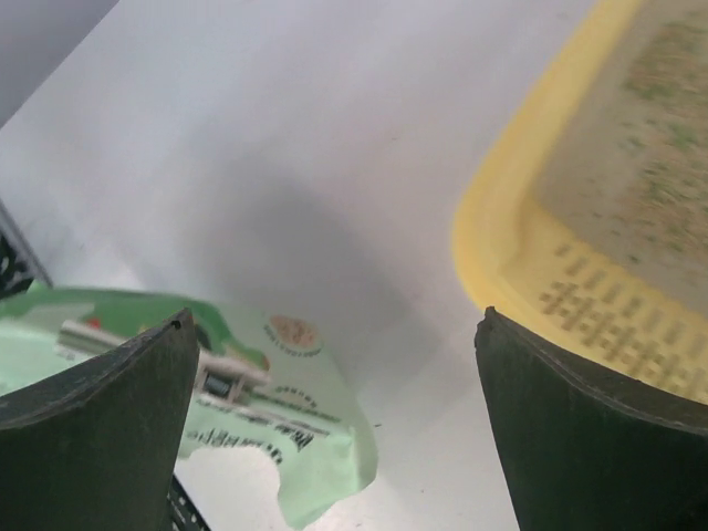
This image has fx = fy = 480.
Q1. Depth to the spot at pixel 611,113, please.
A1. Approximately 15.2 inches.

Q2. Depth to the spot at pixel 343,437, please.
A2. Approximately 10.3 inches.

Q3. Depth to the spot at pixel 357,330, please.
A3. Approximately 15.7 inches.

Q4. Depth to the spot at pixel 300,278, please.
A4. Approximately 16.7 inches.

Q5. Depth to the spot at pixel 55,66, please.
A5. Approximately 25.1 inches.

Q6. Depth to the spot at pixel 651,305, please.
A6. Approximately 10.7 inches.

